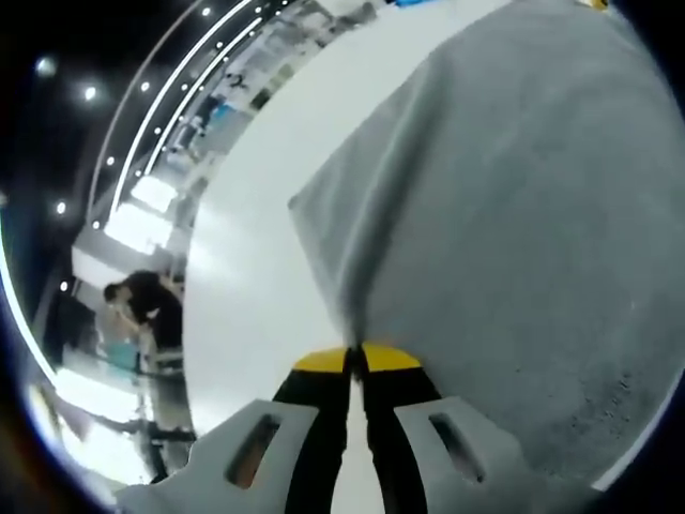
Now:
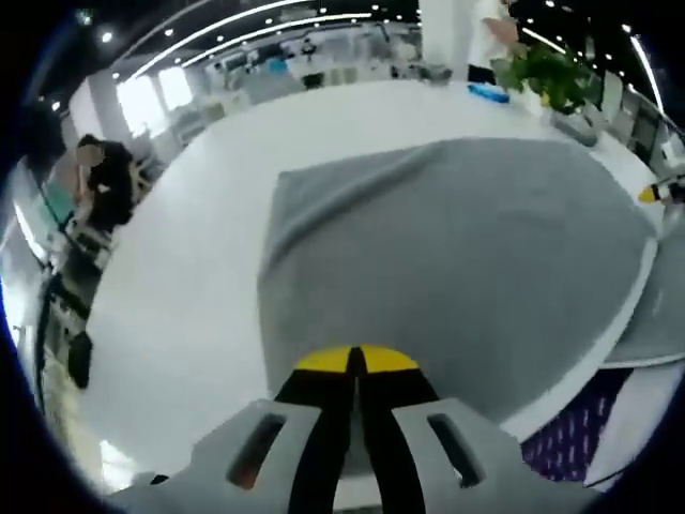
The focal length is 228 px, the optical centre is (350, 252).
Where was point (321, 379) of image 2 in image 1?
on the gripper
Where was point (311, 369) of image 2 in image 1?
on the gripper
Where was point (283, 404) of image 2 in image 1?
on the gripper
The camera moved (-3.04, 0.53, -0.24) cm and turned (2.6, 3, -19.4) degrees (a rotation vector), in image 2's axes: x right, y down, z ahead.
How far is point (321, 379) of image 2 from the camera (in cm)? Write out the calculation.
Match in image 1: it moves with the camera, so can't triangulate
Depth by eye ≈ 8.1 cm
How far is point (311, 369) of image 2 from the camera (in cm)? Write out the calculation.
Match in image 1: it moves with the camera, so can't triangulate
Depth by eye ≈ 8.7 cm
